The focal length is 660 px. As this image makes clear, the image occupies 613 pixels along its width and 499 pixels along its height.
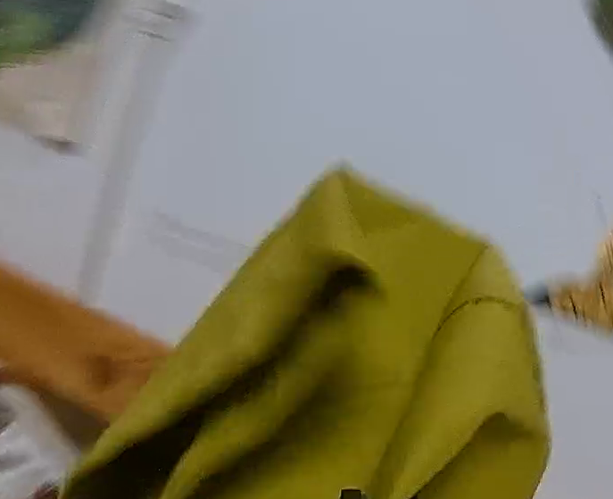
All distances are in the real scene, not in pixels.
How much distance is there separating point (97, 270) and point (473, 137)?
0.276 meters

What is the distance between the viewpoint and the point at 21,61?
51.4 centimetres

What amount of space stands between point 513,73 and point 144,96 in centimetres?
25.3

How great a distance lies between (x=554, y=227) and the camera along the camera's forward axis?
0.343 meters

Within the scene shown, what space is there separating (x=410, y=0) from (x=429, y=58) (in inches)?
1.63

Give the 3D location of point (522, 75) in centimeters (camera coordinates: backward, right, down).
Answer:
(-35.4, 11.9, -10.1)

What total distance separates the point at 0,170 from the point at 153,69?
0.553 feet

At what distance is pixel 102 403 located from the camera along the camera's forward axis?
37.2 cm

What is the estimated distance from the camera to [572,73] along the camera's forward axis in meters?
0.342

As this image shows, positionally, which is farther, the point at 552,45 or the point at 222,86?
the point at 222,86

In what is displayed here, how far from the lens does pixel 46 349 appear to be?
37.9 cm

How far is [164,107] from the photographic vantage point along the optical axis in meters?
0.452

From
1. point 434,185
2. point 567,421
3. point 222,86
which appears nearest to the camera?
point 567,421

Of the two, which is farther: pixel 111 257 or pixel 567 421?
pixel 111 257

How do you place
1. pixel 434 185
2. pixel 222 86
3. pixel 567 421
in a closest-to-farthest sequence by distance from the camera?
pixel 567 421 → pixel 434 185 → pixel 222 86

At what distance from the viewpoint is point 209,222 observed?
43.3cm

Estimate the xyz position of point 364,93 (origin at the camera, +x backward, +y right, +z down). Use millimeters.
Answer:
(-393, 33, -95)

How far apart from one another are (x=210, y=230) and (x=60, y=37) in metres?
0.224

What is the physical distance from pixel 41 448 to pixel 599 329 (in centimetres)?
32.8

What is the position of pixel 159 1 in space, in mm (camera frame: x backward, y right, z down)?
(-459, -110, -185)

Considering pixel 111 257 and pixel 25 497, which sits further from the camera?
pixel 111 257

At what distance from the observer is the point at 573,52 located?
0.342 m

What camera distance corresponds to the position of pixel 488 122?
36.1 cm
